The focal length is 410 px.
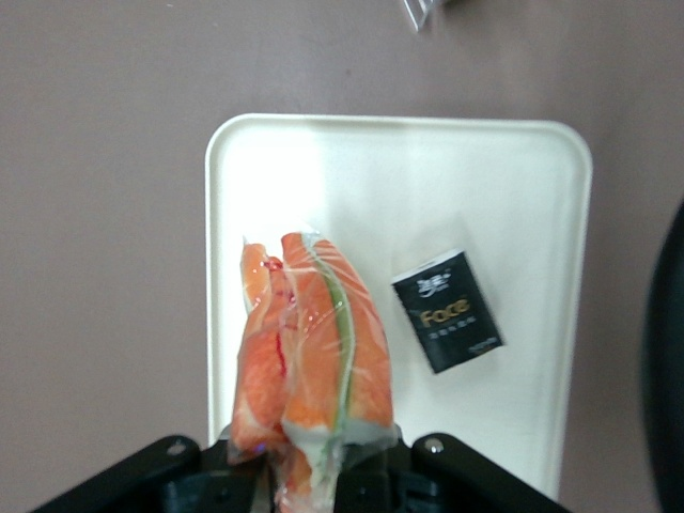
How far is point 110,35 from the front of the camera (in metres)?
0.289

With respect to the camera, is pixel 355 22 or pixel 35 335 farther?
pixel 35 335

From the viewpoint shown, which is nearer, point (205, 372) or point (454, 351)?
point (454, 351)

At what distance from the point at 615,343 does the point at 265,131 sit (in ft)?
0.988

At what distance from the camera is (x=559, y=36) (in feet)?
0.915

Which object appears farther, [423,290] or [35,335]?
[35,335]

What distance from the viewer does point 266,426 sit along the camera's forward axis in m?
0.110

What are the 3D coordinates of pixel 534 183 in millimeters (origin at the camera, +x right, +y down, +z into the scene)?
(133, -52, 291)

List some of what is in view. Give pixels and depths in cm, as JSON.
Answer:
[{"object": "black packet", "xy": [447, 310], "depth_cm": 27.6}]

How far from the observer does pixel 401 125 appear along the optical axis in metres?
0.289

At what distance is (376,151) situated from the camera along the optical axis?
0.291 meters

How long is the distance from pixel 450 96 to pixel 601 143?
0.366 ft

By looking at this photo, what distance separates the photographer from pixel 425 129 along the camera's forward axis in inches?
11.35

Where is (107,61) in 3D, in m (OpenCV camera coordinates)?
(-0.171, -0.140, 0.291)

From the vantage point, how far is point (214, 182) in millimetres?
296

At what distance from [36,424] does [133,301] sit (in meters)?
0.135

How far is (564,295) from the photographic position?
300mm

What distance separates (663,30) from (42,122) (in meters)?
0.441
